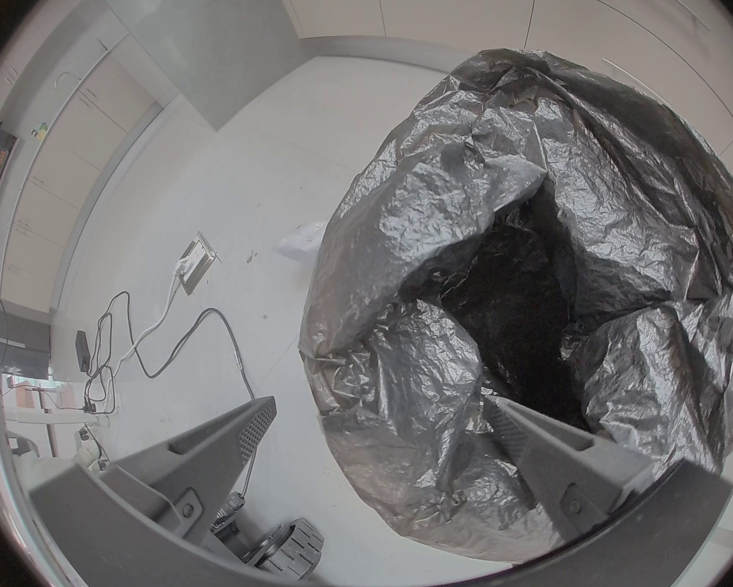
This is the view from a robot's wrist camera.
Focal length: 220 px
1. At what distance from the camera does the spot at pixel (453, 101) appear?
The camera is 8.2 centimeters from the spot at pixel (453, 101).
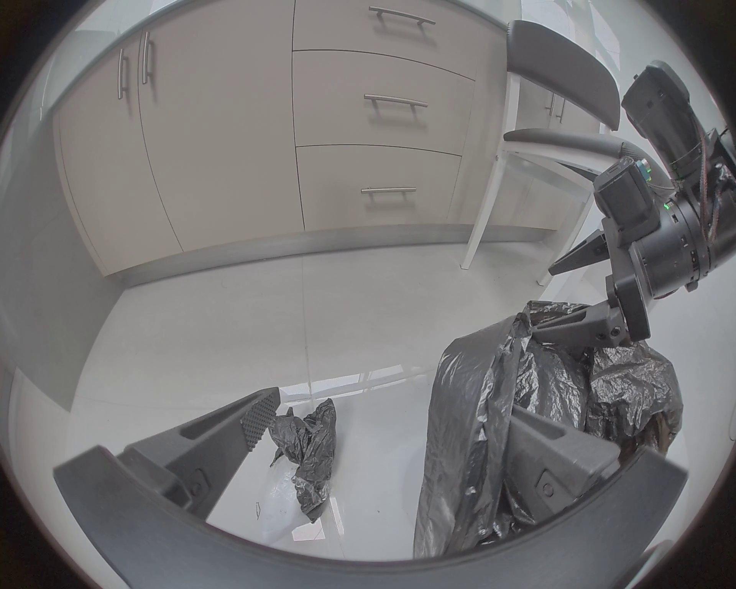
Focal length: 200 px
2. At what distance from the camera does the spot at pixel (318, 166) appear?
The camera is 41.6 centimeters from the spot at pixel (318, 166).
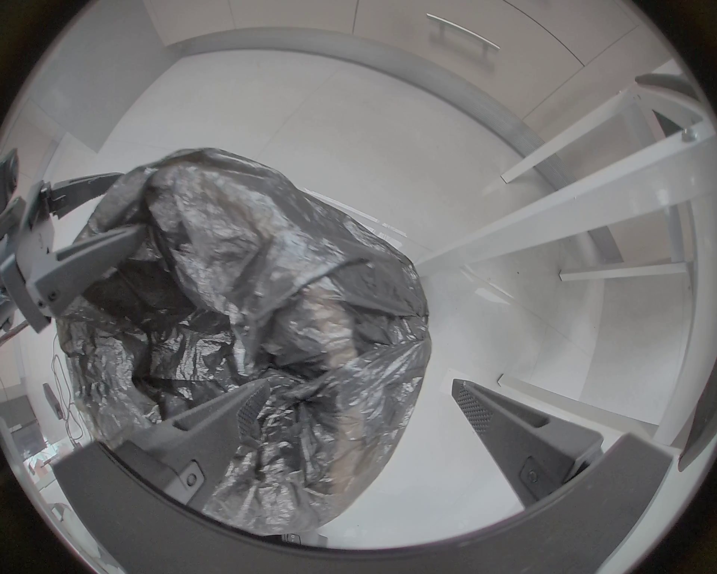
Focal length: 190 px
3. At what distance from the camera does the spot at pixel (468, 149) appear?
The camera is 37.7 centimeters from the spot at pixel (468, 149).
